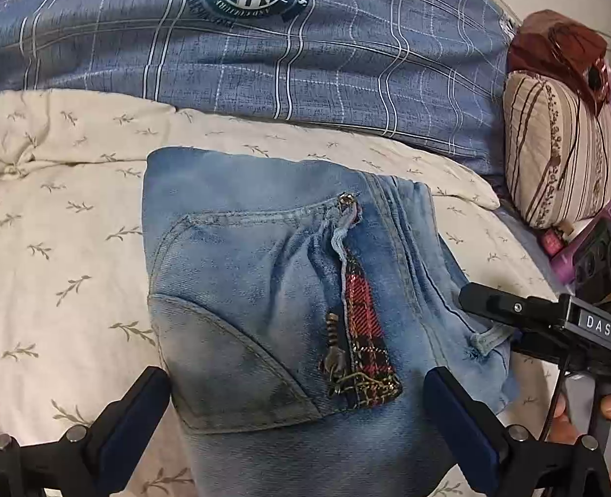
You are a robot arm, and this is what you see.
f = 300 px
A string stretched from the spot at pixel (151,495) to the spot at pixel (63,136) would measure 32.2 centimeters.
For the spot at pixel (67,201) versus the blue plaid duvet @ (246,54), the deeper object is the blue plaid duvet @ (246,54).
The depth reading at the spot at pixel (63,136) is 21.9 centimeters.
